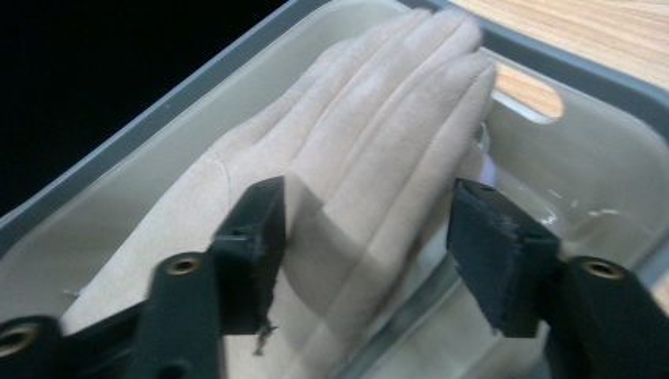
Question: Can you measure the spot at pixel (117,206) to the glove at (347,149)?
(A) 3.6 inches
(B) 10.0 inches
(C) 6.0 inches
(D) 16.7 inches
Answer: C

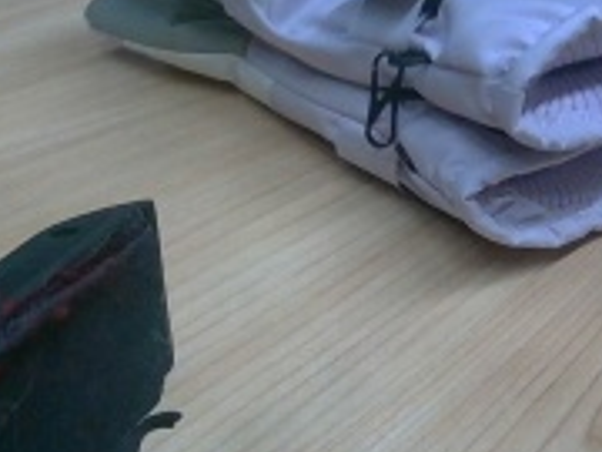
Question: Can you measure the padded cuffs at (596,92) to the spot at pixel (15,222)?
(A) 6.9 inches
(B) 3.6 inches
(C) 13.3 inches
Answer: A

